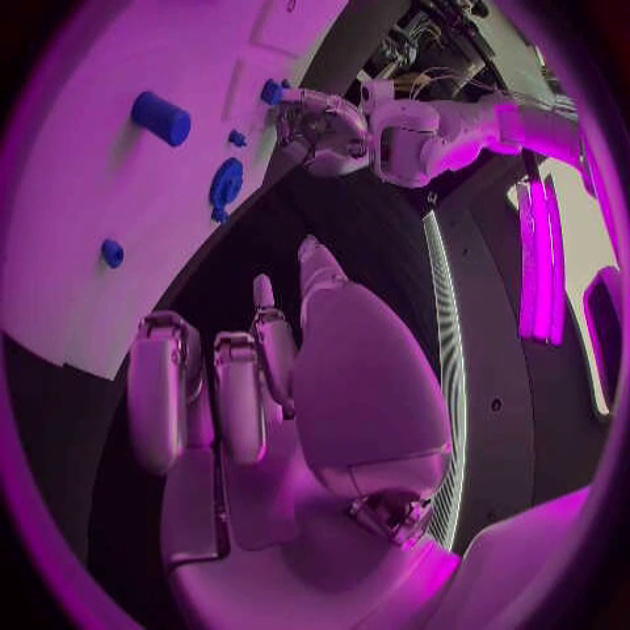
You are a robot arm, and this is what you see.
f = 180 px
Looking through the camera, pixel <173, 260> is about 18.7cm away.
From the viewpoint of this photo, the round blue gear near <225, 184> is 19.2cm away.
A straight line from pixel <173, 260> to the round blue gear near <225, 184> would be 10.4cm long.
The camera's distance to pixel <236, 205> comes out to 29.8cm.
Measured point to point, pixel <236, 205> and pixel <435, 189> are 300.3cm apart.
Along the camera's viewing axis, pixel <180, 229> is 16.8cm out.
